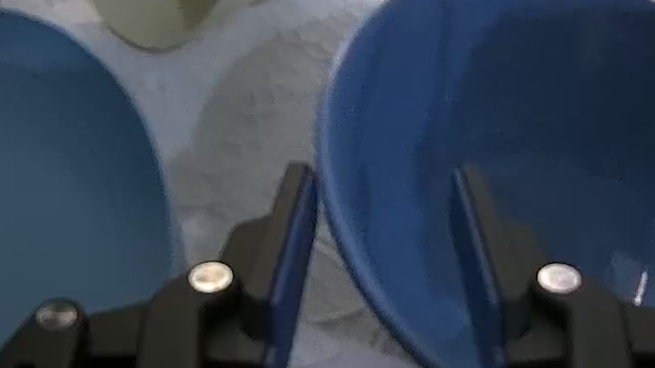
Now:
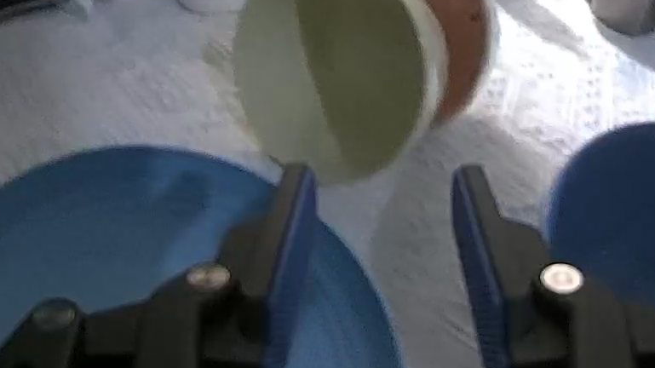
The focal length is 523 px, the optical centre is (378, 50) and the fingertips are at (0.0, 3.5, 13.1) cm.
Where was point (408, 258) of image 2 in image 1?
[240, 132]
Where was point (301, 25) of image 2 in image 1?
out of view
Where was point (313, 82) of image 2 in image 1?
out of view
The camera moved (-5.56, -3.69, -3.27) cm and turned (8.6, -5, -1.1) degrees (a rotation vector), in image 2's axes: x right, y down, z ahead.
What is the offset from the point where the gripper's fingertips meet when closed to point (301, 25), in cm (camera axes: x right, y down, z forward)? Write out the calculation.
In image 1: out of view, so can't triangulate
Depth ≈ 30.7 cm
Right of the camera = (x - centre x) * depth / focal length = (301 - 378) * 30.7 / 523 = -4.5 cm
Down from the camera = (y - centre y) * depth / focal length = (25 - 50) * 30.7 / 523 = -1.5 cm
From the fingertips = (right, down, depth) - fingertips = (-4.5, -1.5, 30.7) - (0.0, 3.5, 13.1) = (-4.5, -5.0, 17.6) cm
If I closed now, would that point be between the fingertips? no
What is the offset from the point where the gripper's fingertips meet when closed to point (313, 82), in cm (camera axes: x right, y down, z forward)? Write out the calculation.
In image 1: out of view, so can't triangulate
Depth ≈ 31.9 cm
Right of the camera = (x - centre x) * depth / focal length = (313 - 378) * 31.9 / 523 = -4.0 cm
Down from the camera = (y - centre y) * depth / focal length = (82 - 50) * 31.9 / 523 = 2.0 cm
From the fingertips = (right, down, depth) - fingertips = (-4.0, 2.0, 31.9) - (0.0, 3.5, 13.1) = (-4.0, -1.5, 18.8) cm
If I closed now, would that point be between the fingertips? no
